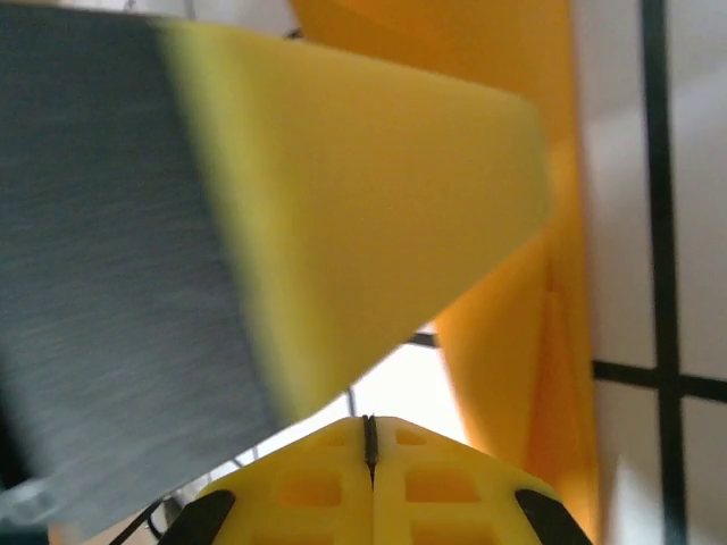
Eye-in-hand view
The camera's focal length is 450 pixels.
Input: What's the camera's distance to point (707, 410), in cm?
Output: Somewhere near 7.4 cm.
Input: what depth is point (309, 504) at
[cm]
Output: 7.2 cm from the camera.
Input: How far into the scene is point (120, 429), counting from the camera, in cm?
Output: Its depth is about 4.2 cm.
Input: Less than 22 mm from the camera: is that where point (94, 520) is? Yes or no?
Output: No.
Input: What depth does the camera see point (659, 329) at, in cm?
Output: About 7.8 cm from the camera.
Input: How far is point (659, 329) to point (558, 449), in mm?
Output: It's about 34 mm.
